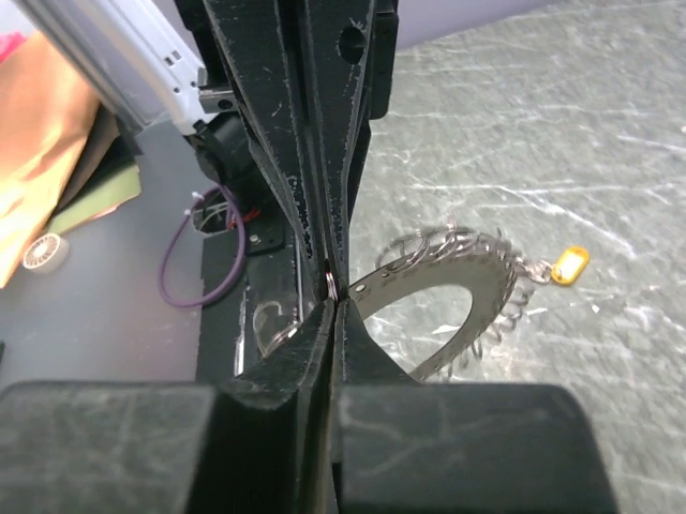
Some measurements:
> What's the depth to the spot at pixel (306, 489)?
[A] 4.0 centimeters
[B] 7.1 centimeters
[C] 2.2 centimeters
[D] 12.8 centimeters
B
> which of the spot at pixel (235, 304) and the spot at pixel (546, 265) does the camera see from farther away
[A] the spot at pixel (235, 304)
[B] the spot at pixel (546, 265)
A
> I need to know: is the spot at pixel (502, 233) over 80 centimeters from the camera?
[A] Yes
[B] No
B
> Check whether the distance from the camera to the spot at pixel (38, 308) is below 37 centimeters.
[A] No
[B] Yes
A
